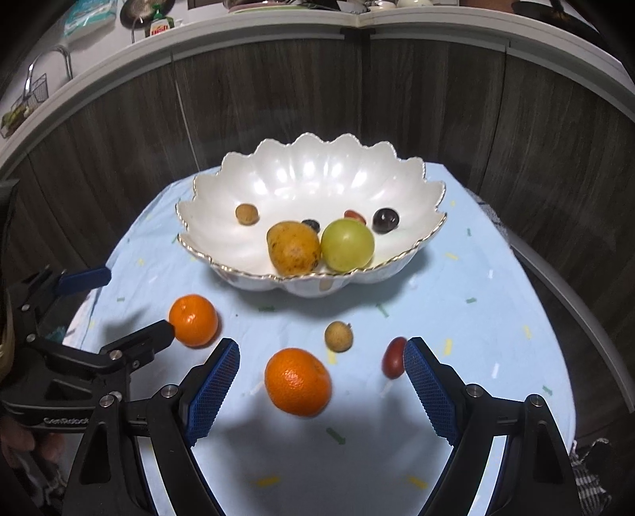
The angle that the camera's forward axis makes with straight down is 45 deg.
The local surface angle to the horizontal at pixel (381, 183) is 50 deg.
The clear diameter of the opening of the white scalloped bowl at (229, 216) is 27.0 cm.
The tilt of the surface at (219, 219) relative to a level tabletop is 50 deg.
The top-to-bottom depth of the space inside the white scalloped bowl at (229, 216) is 6.3 cm.
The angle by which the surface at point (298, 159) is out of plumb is 41 deg.
